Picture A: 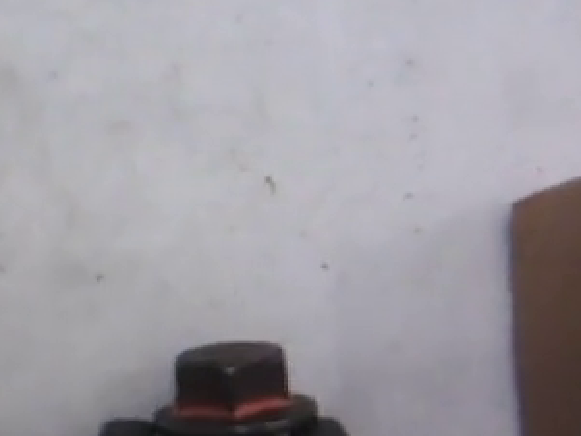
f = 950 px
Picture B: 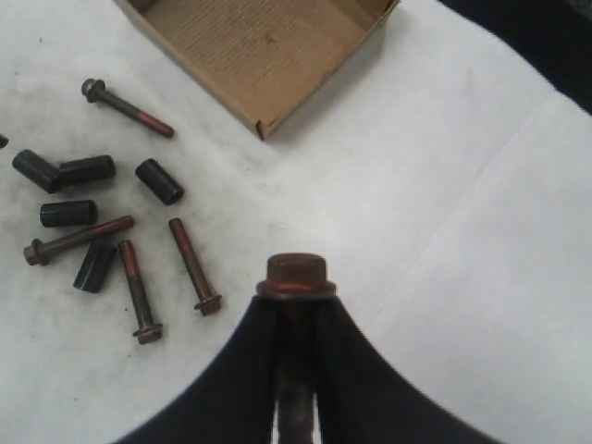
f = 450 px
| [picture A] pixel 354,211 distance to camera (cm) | 13 |
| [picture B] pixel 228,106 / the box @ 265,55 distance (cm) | 6 |
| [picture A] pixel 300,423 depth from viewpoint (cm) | 11 |
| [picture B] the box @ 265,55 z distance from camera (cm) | 37 |
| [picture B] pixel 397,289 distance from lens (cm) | 33 |
